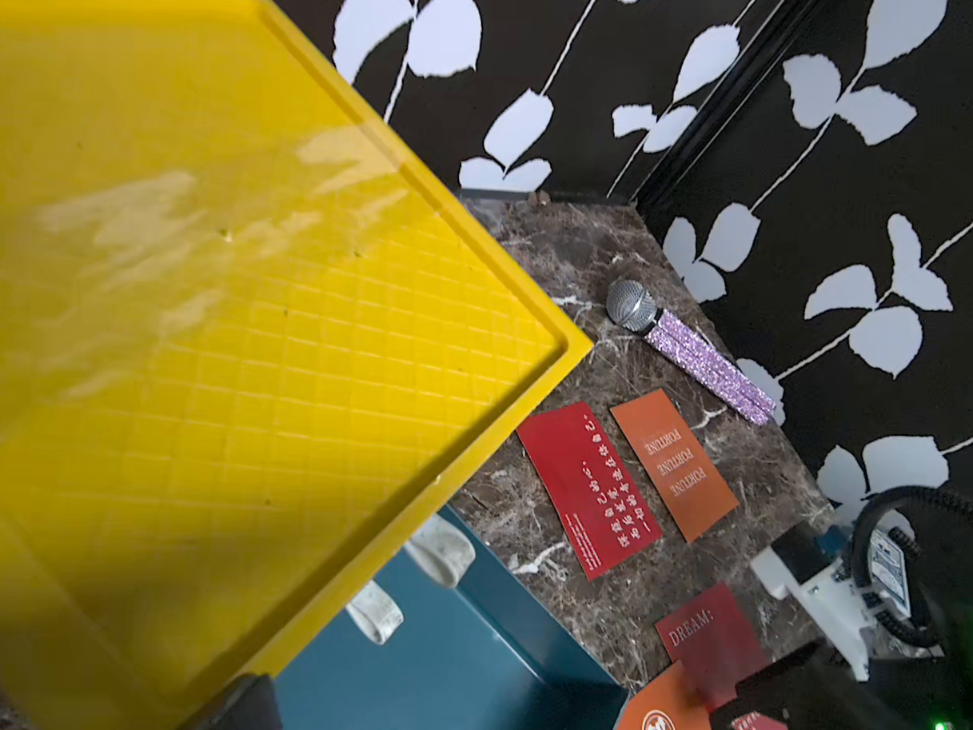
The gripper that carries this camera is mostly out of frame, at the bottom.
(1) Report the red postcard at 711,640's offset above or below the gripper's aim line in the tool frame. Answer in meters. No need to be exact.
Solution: 0.30 meters down
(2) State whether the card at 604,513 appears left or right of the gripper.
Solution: right
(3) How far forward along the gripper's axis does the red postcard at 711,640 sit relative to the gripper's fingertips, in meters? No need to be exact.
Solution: 0.26 meters
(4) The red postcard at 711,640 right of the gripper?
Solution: yes
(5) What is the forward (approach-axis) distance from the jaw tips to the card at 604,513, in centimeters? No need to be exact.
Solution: 32 centimeters
